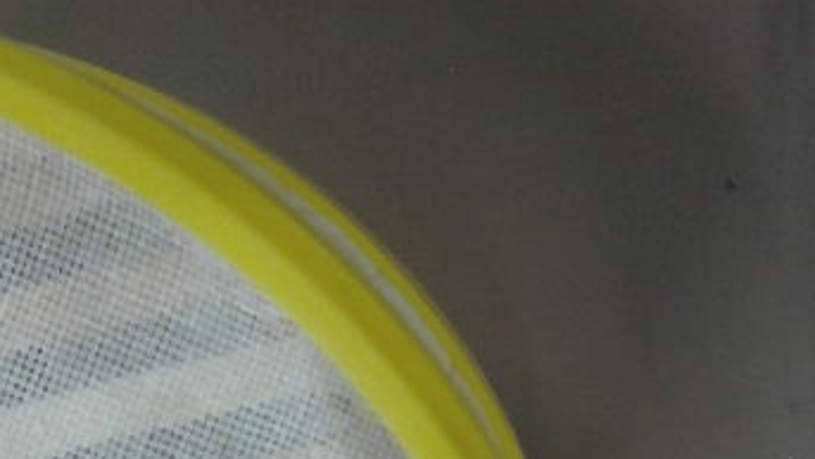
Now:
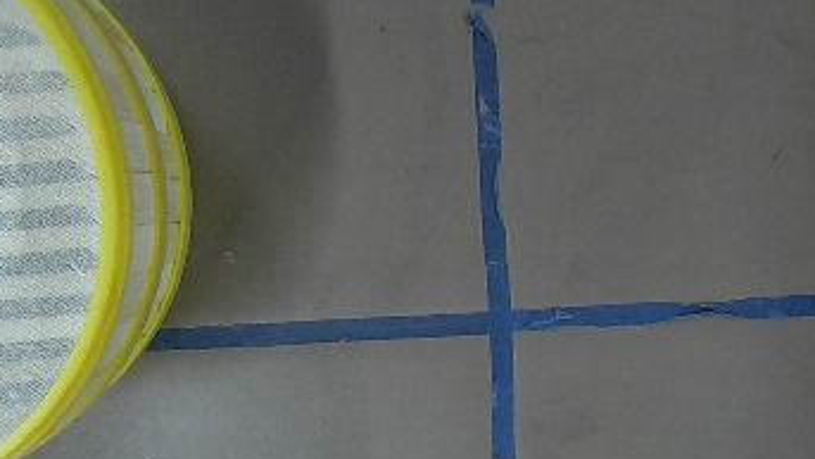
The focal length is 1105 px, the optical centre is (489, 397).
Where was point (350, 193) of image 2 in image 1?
[702, 458]
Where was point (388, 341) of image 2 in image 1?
out of view
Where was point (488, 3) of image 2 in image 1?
out of view
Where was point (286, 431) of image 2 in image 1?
out of view
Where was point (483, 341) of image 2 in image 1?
out of view
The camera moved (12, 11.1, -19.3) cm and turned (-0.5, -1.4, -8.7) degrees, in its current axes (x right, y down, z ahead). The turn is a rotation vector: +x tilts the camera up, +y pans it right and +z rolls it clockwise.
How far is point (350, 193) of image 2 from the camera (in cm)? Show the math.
In image 1: (702, 458)
Lens distortion: small
Without the rotation = (702, 458) rotated by (0.5, 1.4, 8.7) degrees = (719, 482)
Parallax in x = 719 - 350 = 369 px
Pixels from centre = 719 - 489 = 230 px
Depth = (focal length * move right - pixels from centre * move ahead) / parallax = (1105 * 12 - 230 * (-19.3)) / 369 = (13260 - (-4439)) / 369 = 17699 / 369 = 48.0 cm
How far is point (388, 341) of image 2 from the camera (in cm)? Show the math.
In image 1: out of view, so can't triangulate
Depth ~ 49.1 cm
